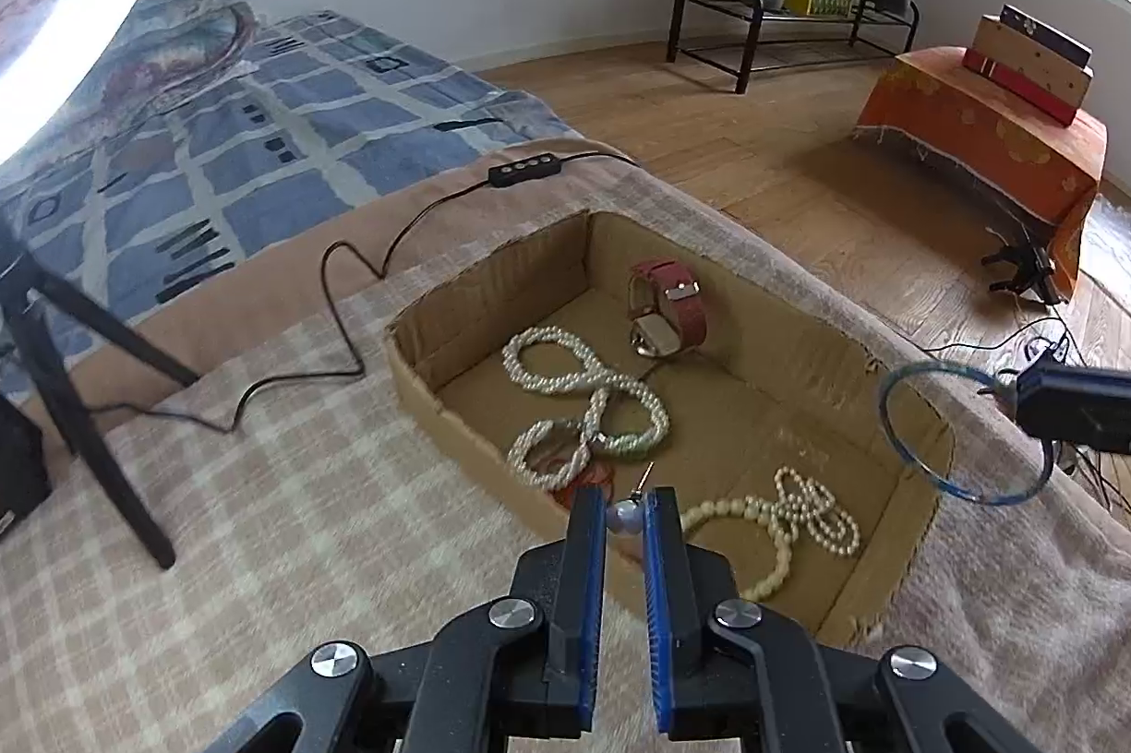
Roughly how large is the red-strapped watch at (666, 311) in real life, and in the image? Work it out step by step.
True size ≈ 5.9 cm
Edge pixels: (663, 258), (670, 355)
Size in pixels = √((670 − 663)² + (355 − 258)²) = 97 px
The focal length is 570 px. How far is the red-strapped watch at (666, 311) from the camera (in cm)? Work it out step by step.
Depth = focal length × true size / size in pixels = 570 × 5.9 / 97 = 34.7 cm
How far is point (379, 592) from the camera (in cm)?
23.5
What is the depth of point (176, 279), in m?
0.387
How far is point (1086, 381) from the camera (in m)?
0.118
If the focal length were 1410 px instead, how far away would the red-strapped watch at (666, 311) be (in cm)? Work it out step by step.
Depth = focal length × true size / size in pixels = 1410 × 5.9 / 97 = 85.8 cm
